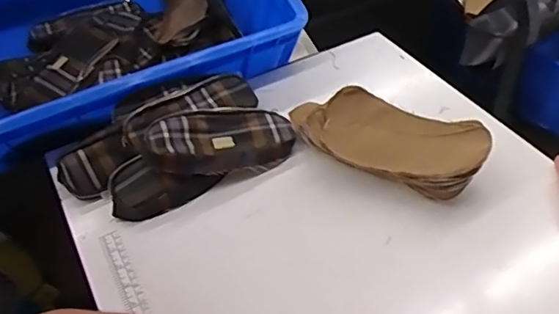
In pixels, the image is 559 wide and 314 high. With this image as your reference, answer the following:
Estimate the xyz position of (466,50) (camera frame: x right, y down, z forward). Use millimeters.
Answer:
(500, -285, 1394)

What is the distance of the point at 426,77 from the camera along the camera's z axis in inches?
29.55

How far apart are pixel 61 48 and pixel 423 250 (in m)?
0.600

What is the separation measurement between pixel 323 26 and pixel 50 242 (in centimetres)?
118.3

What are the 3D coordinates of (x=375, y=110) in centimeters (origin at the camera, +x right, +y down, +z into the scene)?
(11.7, -5.7, 63.7)

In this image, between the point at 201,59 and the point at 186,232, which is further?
the point at 201,59

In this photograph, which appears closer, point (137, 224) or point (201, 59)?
point (137, 224)

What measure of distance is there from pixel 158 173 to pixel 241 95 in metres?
0.167

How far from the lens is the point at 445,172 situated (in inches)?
21.70

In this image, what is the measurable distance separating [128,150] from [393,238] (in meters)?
0.316

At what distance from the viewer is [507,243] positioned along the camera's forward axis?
1.835 feet

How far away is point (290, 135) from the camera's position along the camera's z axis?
65.0cm

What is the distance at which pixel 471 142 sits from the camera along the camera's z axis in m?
0.558

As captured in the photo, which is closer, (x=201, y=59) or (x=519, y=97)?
(x=201, y=59)

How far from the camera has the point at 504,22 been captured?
1.335 m

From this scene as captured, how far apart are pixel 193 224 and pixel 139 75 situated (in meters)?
0.206

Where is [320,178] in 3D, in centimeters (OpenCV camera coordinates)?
(4.7, 2.5, 60.7)

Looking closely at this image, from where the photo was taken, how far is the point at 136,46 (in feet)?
2.589

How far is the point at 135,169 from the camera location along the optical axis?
59.0 cm

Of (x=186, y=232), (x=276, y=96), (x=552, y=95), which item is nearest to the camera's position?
(x=186, y=232)

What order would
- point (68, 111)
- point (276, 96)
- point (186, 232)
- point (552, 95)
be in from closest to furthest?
point (186, 232) → point (68, 111) → point (276, 96) → point (552, 95)

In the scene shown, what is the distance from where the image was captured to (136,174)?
589 millimetres

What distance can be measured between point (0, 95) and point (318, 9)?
109.3cm
